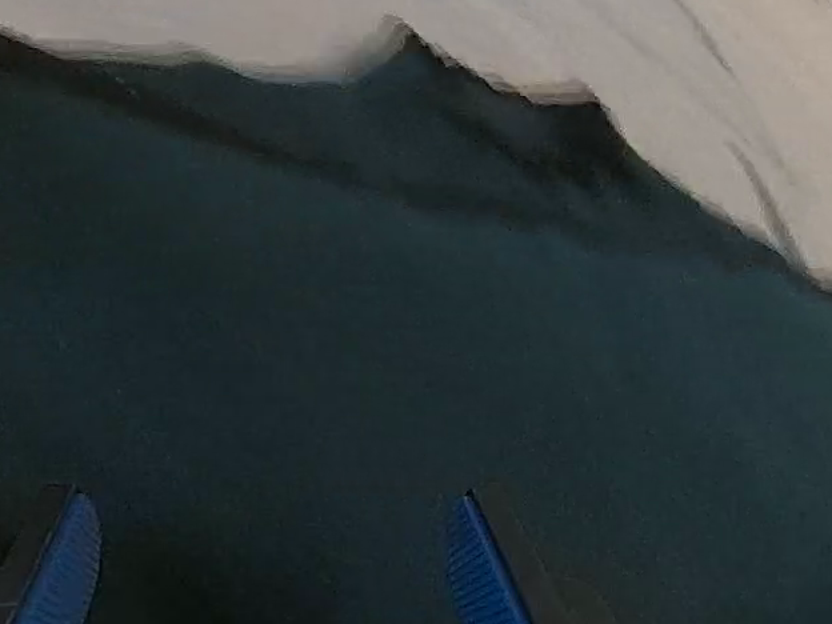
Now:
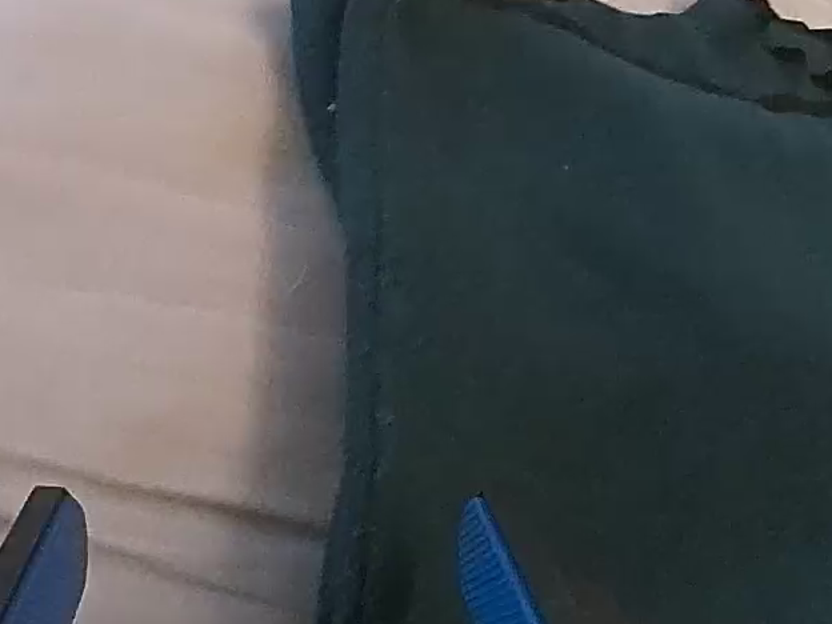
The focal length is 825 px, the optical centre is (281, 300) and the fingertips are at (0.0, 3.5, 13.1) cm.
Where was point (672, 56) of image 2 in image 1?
[300, 132]
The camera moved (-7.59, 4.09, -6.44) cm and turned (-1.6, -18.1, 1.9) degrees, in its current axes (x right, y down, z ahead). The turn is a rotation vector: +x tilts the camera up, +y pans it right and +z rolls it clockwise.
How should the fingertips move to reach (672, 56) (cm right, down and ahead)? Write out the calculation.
In image 1: (300, 132)
Lens distortion: too large to triangulate
Depth: about 27.9 cm
Right of the camera: about 14.9 cm
Down from the camera: about -9.3 cm
From the fingertips = (right, down, depth) - fingertips = (14.9, -9.3, 27.9) - (0.0, 3.5, 13.1) = (14.9, -12.8, 14.8) cm
Would closing now pinch that exact spot? no
